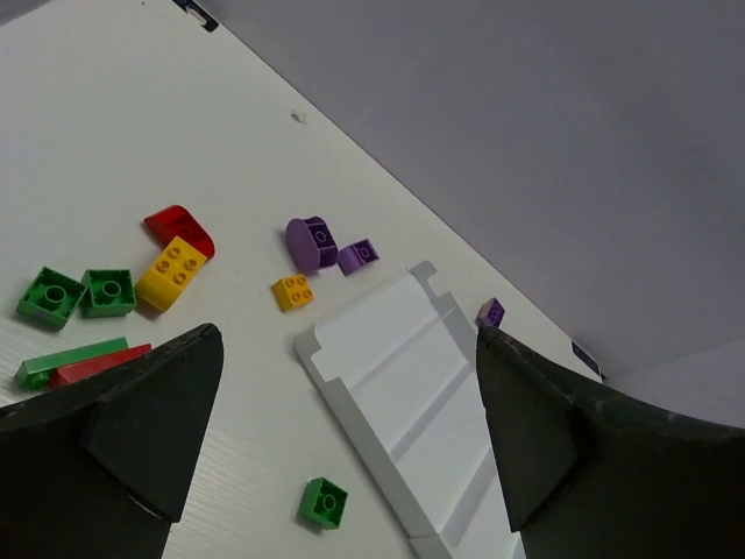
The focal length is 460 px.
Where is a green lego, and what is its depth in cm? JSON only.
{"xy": [52, 297], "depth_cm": 32.6}
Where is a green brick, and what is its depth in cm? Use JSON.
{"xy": [110, 297], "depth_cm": 34.7}
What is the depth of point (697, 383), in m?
0.896
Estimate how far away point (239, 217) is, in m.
0.495
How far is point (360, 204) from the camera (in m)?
0.657
